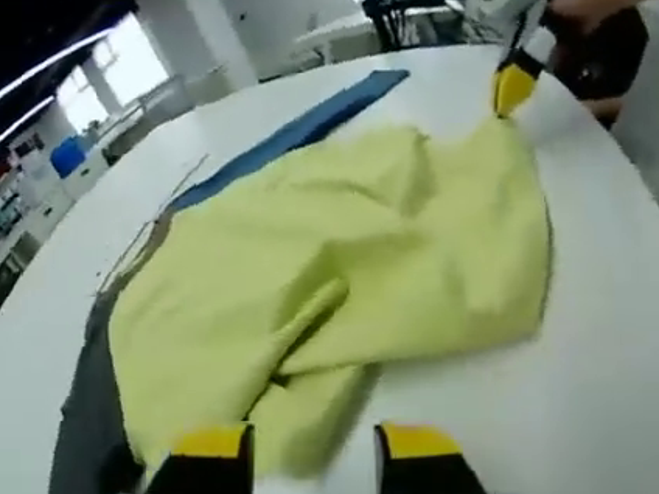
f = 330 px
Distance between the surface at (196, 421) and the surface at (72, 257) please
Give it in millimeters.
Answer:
500
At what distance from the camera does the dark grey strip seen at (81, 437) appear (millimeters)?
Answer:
175
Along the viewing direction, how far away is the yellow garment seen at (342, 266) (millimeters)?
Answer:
200
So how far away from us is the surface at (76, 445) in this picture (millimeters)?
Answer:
170
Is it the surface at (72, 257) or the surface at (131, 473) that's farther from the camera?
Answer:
surface at (72, 257)
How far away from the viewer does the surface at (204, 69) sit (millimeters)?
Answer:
3664
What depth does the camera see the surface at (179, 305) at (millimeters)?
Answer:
241
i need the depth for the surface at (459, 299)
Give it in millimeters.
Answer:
164
